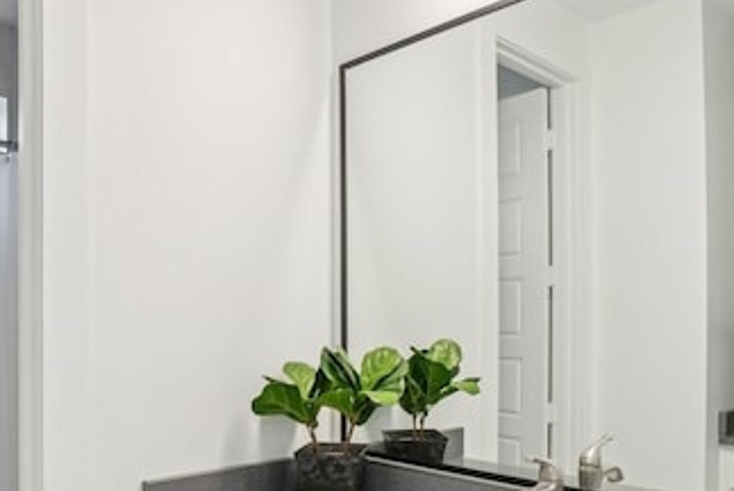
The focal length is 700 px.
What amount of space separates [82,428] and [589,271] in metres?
1.06

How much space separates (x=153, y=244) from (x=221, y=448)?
486 millimetres

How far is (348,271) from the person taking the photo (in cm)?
184

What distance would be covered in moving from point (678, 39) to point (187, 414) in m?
1.24

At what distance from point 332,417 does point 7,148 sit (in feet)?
5.03

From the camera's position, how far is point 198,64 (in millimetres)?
1668

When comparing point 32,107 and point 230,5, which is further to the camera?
point 230,5

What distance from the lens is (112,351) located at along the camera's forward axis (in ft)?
4.78

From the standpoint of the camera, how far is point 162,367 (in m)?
1.52

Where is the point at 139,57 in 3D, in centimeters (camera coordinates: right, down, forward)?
(-48, -39, 158)

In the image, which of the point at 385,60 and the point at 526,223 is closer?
the point at 526,223

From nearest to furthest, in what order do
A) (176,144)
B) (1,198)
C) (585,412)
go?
(585,412), (176,144), (1,198)

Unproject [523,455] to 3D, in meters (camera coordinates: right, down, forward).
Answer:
(0.33, 0.45, 1.42)

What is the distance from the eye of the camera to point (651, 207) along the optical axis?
1263 mm

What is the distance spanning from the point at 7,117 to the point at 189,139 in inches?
64.9

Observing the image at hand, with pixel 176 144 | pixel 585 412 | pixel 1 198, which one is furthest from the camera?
pixel 1 198

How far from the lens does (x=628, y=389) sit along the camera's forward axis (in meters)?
1.26

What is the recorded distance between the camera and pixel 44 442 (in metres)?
1.36

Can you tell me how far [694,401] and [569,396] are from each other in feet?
0.85

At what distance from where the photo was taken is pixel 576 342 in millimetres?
1368

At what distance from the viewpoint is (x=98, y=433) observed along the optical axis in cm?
142

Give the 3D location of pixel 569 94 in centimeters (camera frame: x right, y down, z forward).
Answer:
(41, -30, 142)

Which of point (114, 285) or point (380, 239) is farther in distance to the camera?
point (380, 239)
